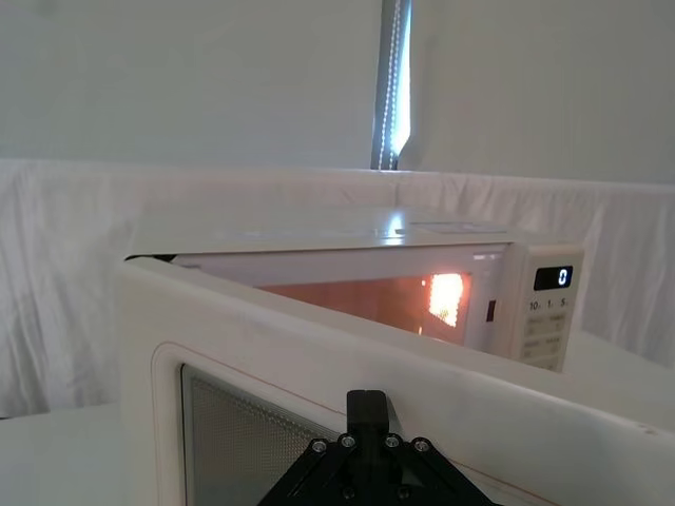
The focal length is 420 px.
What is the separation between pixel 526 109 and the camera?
100.4 centimetres

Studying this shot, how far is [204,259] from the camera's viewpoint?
0.288 metres

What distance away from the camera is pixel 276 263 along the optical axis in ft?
1.007

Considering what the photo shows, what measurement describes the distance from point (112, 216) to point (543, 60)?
982mm

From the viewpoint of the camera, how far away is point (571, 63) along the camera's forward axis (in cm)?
100.2

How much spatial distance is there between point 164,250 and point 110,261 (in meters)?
0.327

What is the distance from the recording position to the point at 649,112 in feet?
3.637

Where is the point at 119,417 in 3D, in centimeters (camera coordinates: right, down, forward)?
(-26.9, 20.1, 50.4)

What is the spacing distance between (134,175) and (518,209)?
0.680m

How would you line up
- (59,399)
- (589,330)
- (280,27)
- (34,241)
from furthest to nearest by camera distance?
(589,330) → (280,27) → (59,399) → (34,241)

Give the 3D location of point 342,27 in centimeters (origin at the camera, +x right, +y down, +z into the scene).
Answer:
(0.3, -45.6, 84.2)

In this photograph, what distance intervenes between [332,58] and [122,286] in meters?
0.737

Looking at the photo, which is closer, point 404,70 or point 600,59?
point 404,70

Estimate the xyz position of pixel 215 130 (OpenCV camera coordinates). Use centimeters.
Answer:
(-24.5, -24.0, 81.6)

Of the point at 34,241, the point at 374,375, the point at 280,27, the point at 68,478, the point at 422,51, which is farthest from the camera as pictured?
the point at 422,51

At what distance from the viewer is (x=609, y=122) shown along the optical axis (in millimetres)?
1076

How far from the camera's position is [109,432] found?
1.564 feet

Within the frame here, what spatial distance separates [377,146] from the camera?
0.935 metres

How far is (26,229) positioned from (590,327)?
3.658 feet

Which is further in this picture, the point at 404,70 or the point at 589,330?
the point at 589,330

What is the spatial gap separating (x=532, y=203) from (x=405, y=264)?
0.589 metres

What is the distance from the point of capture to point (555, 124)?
3.405ft
